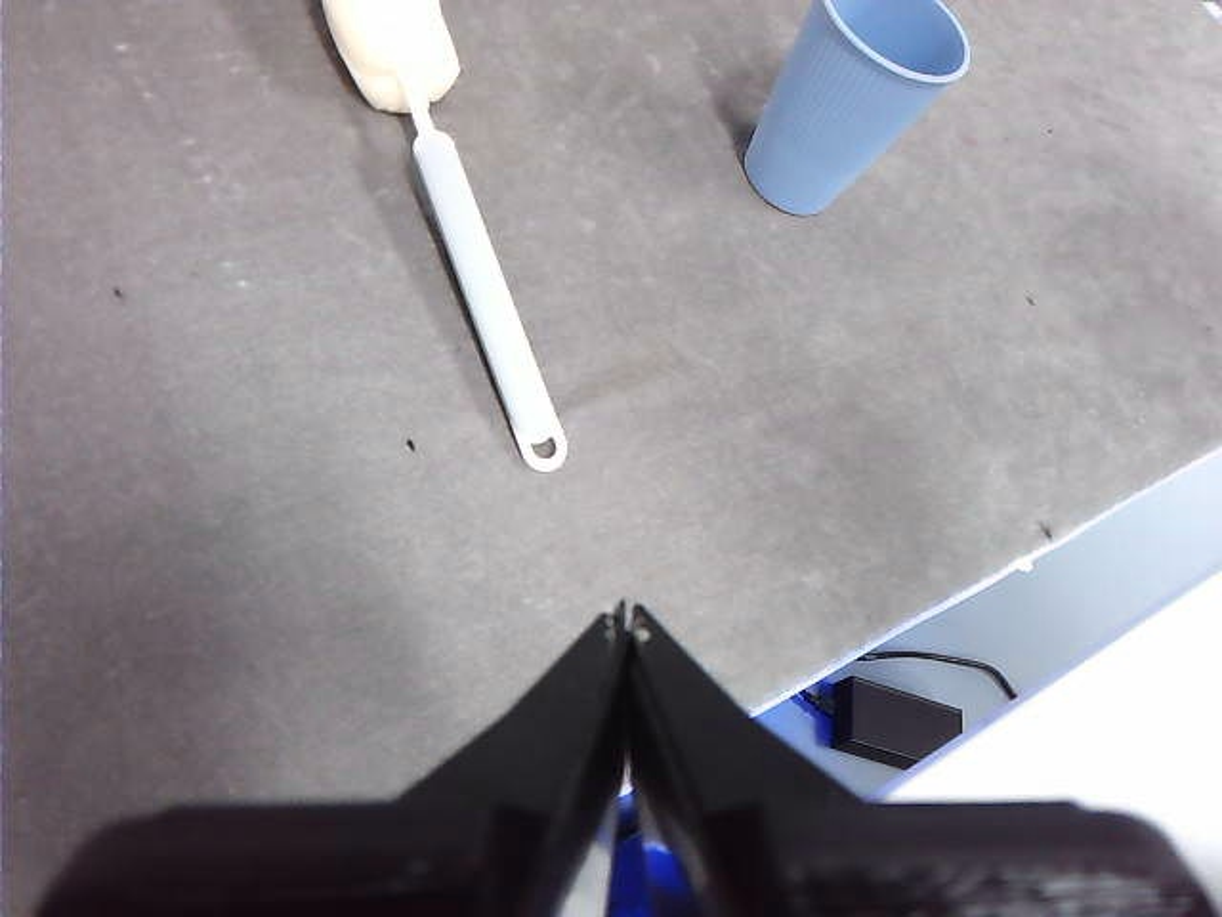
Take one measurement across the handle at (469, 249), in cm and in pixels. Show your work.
Physical size: about 17.1 cm
Endpoints: (421, 119), (551, 468)
Apparent size = sqrt((551 - 421)^2 + (468 - 119)^2) = 372 px
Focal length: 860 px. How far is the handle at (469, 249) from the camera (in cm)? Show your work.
Depth = focal length * physical size / apparent size = 860 * 17.1 / 372 = 39.5 cm
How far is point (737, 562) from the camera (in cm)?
37.3
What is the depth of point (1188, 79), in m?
0.755
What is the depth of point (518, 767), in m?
0.084
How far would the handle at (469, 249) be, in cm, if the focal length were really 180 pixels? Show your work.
Depth = focal length * physical size / apparent size = 180 * 17.1 / 372 = 8.3 cm
